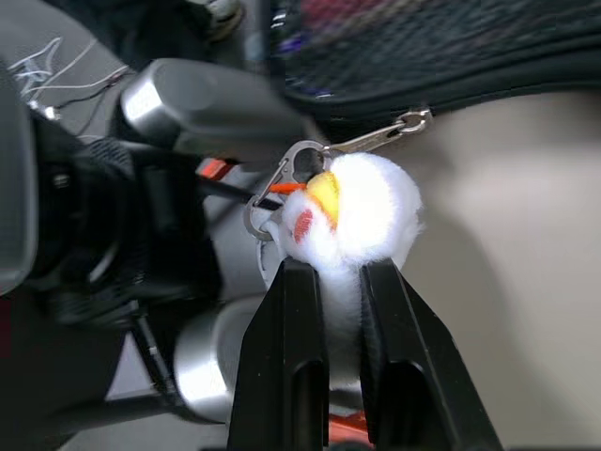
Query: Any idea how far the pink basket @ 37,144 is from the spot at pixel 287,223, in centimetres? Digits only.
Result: not in frame
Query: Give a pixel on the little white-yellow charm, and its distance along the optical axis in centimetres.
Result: 352,211, 8.0 centimeters
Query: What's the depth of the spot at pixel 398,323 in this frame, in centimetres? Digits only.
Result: 6.6
